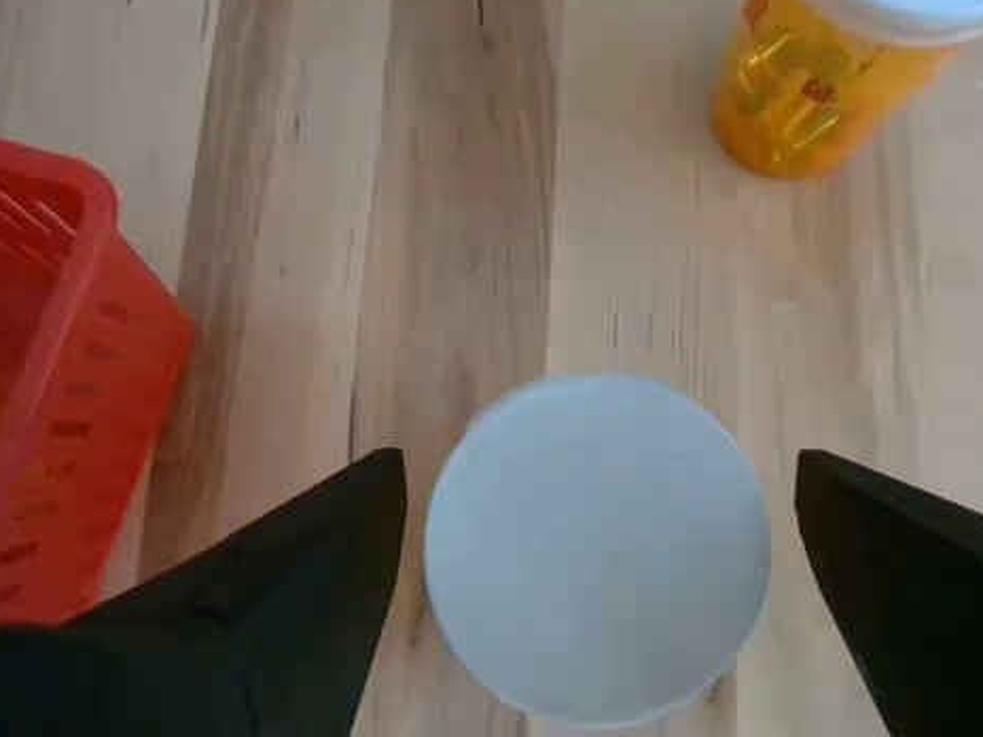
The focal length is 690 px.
Input: A person stands opposite the camera, facing it. Is 'reach left from the round white cap at column 598, row 524' the right advice for getting the orange bottle at column 846, row 37?
Output: Yes.
Input: If the round white cap at column 598, row 524 and the orange bottle at column 846, row 37 got mixed up and traded places, where would the round white cap at column 598, row 524 sit relative to the orange bottle at column 846, row 37 afterward, right or left?
Output: Right.
